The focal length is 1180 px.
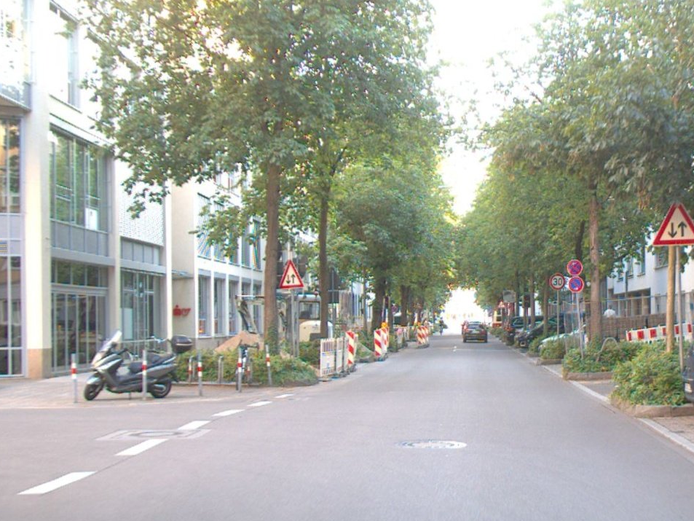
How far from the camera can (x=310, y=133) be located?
2749cm

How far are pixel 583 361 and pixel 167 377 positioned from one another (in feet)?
38.3

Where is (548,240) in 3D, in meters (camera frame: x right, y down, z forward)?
(8.83, -0.87, 51.05)

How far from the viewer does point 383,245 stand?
5590 cm

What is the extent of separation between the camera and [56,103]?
32.6 meters

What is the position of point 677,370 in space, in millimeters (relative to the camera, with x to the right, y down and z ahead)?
(5284, 1668, 18382)

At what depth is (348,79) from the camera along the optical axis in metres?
27.6

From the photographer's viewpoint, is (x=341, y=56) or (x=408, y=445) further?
(x=341, y=56)

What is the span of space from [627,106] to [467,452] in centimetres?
637

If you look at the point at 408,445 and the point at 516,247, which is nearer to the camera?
the point at 408,445

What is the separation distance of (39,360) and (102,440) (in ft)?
53.5

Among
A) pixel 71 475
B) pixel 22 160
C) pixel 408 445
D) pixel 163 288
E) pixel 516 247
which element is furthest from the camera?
pixel 516 247

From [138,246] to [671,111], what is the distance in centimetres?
2646

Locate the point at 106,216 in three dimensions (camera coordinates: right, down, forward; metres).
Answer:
(-7.41, -1.28, 37.74)

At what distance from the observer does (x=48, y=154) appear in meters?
31.9

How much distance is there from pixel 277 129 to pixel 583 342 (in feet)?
39.7

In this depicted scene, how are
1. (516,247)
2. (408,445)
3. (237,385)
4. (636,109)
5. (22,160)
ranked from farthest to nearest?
(516,247)
(22,160)
(237,385)
(636,109)
(408,445)

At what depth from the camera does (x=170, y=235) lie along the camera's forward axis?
4441cm

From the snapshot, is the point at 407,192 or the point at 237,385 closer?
the point at 237,385

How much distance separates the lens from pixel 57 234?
3298 cm

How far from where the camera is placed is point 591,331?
121 ft

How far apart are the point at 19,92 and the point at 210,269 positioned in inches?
814

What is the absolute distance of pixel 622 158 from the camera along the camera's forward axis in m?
19.2
